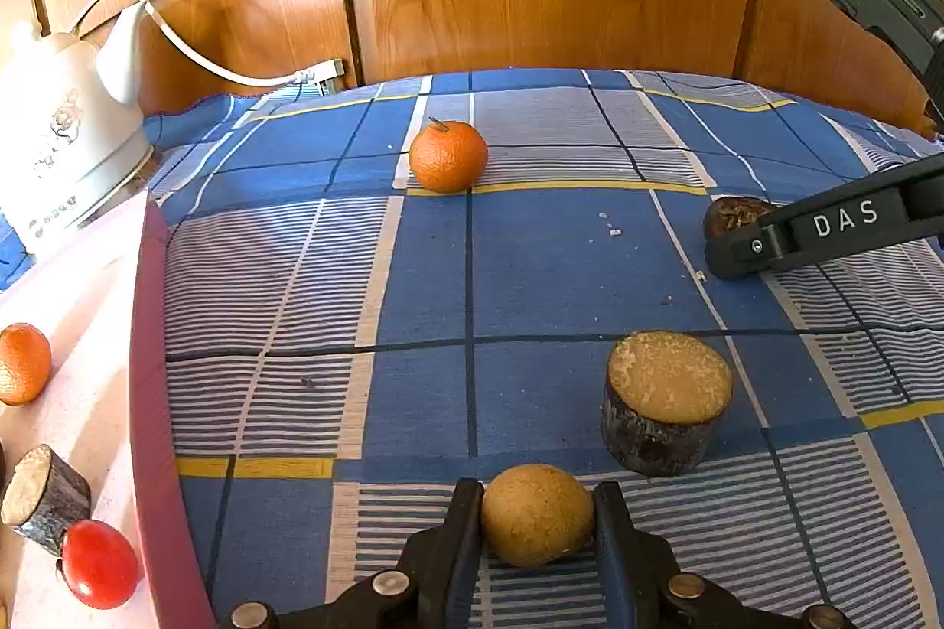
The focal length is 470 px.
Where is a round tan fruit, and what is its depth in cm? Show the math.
Location: (536, 510)
Edges: (537, 464), (537, 565)
Size in pixels = 565 - 464 = 101 px
Real size ≈ 2.4 cm
Distance = focal length * real size / size in pixels = 470 * 2.4 / 101 = 11.2 cm
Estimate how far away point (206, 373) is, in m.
0.145
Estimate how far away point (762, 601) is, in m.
0.107
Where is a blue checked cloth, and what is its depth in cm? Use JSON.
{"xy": [370, 340], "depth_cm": 16.1}
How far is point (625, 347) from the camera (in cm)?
13.1
